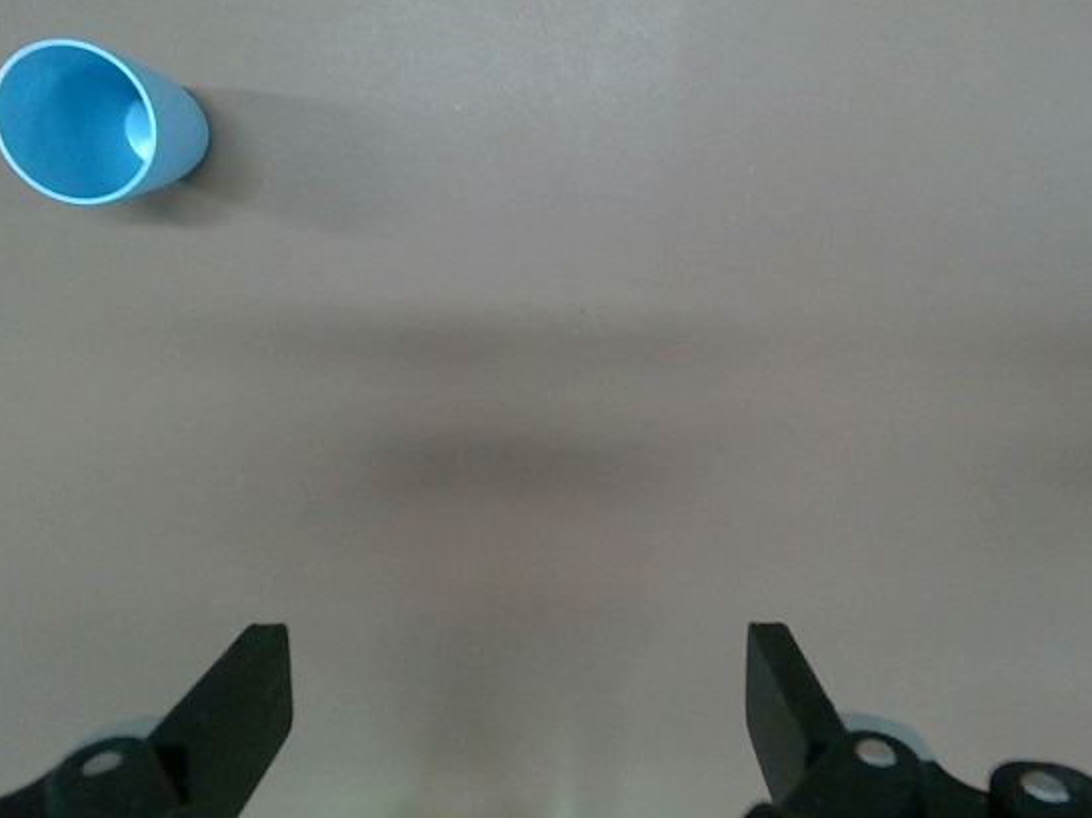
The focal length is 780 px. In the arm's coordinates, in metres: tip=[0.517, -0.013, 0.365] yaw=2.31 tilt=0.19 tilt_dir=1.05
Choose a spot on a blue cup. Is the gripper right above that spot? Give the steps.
Blue cup: pixel (95, 129)
Spot straight below the gripper: (521, 294)
Gap right in the image ~ -0.246 m
Gap up in the image ~ 0.113 m
Image right, in the arm's axes = (cos(yaw), sin(yaw)) = (cos(2.31), sin(2.31)) = (-0.674, 0.739)
Image up, in the arm's axes = (-sin(yaw), cos(yaw)) = (-0.739, -0.674)
Move = gap right * image right + gap up * image up = -0.246 * (-0.674, 0.739) + 0.113 * (-0.739, -0.674) = (0.082, -0.258) m
New position = tip + move = (0.517, -0.013) + (0.082, -0.258) = (0.599, -0.271) m
Distance to move = sqrt(0.082**2 + (-0.258)**2) = 0.271 m
Lined up (within 0.02 m)? 0.271 >= 0.02, so no
